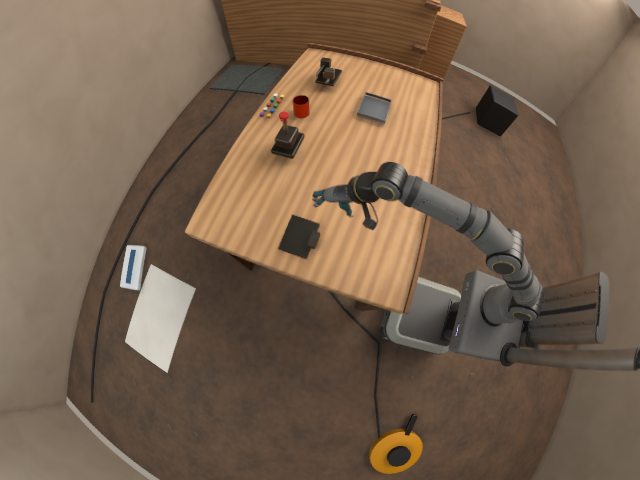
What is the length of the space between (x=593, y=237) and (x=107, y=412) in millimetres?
5258

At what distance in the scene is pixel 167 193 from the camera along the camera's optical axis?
1800 millimetres

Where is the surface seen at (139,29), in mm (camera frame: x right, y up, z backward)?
(-1484, 1730, -1069)

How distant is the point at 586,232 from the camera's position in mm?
1655

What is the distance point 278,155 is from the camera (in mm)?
980

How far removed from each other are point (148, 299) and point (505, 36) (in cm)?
492.5

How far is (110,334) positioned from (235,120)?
2.24 meters

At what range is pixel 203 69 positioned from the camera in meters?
2.08

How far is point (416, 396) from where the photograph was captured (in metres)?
1.35

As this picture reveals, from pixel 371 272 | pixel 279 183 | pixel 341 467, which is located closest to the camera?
pixel 371 272

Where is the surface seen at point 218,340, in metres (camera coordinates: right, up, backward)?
(-0.686, -0.680, -1.464)

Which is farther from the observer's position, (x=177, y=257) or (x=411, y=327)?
(x=177, y=257)

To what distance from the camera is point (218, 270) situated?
1.61m

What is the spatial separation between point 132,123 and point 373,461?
10.763 feet

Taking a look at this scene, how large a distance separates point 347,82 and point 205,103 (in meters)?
1.79

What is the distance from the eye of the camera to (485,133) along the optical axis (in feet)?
6.81

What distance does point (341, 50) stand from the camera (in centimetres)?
122.6

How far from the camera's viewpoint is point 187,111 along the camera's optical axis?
6.918ft

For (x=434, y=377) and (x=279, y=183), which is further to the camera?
(x=434, y=377)

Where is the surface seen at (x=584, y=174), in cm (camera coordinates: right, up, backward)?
(342.8, 84.9, -174.2)

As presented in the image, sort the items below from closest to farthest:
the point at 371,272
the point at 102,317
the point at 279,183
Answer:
the point at 371,272 → the point at 279,183 → the point at 102,317

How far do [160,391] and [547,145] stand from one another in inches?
196.97

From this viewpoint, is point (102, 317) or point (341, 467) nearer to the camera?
point (341, 467)
